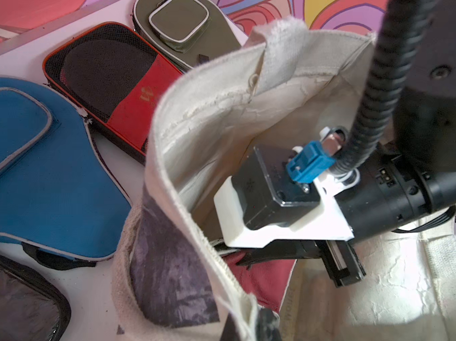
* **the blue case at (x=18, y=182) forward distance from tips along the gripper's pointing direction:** 194 mm
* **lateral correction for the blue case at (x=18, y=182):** Left
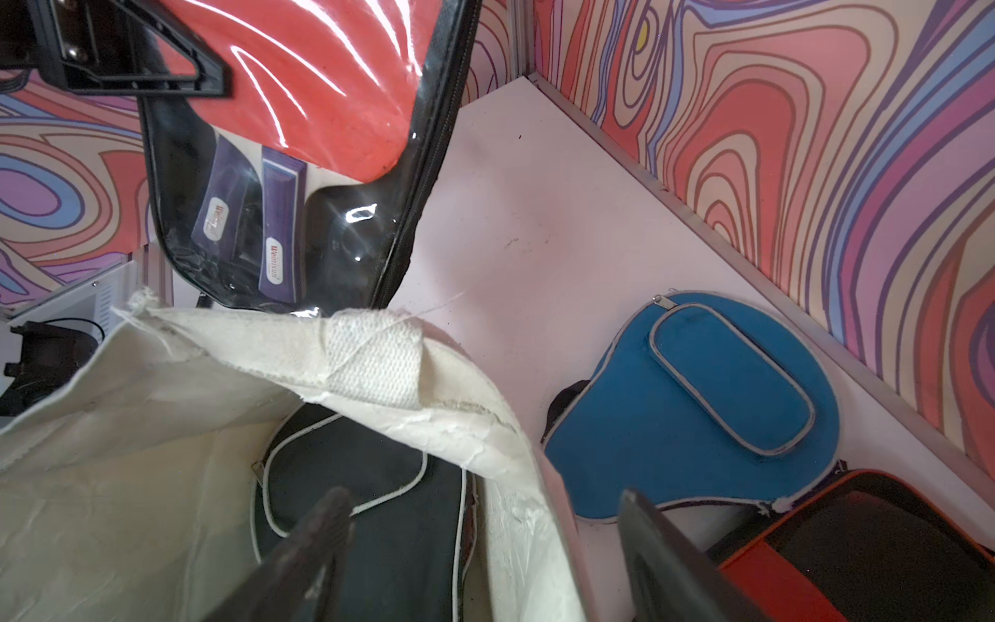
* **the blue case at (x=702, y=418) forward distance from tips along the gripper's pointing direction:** 197 mm
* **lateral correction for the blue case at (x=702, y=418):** Right
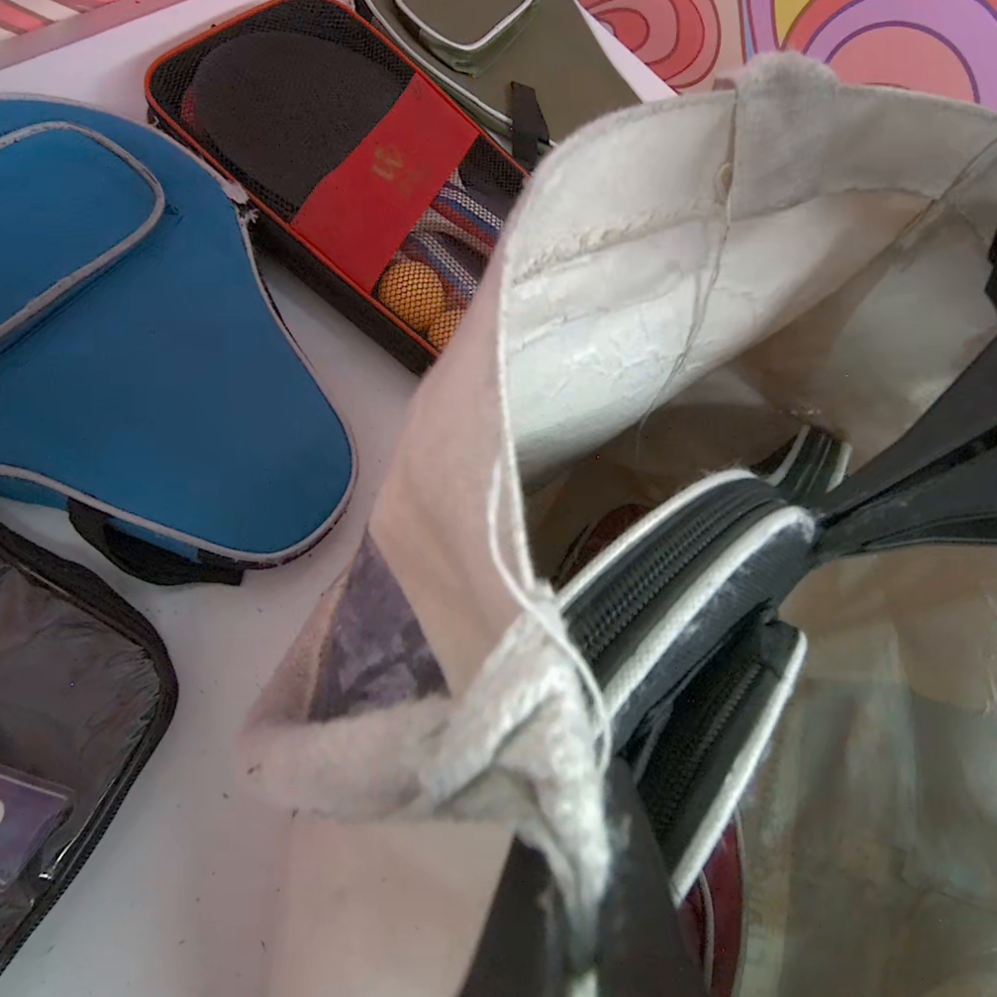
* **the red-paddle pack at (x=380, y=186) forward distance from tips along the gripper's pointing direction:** 388 mm
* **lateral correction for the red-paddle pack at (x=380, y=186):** Left
